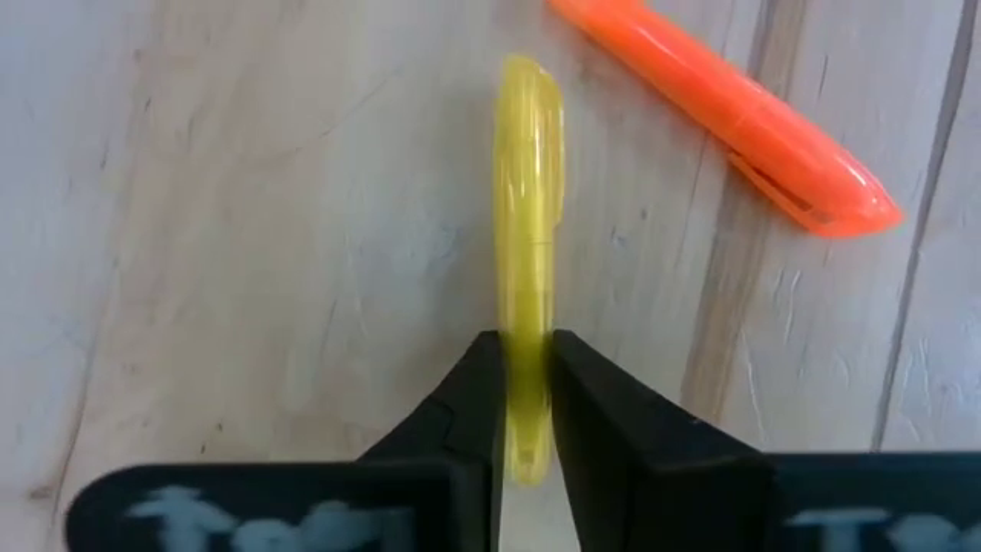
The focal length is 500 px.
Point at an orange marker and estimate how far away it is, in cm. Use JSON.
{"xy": [805, 170], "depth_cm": 9.6}
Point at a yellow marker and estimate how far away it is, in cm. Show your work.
Position in the image: (529, 155)
Edges: (529, 60), (529, 483)
Size in the image = 483 - 60 = 423 px
True size ≈ 8.8 cm
Distance from the camera = focal length · true size / size in the image = 500 · 8.8 / 423 = 10.4 cm
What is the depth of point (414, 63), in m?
0.108
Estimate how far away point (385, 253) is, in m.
0.108
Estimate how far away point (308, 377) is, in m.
0.108
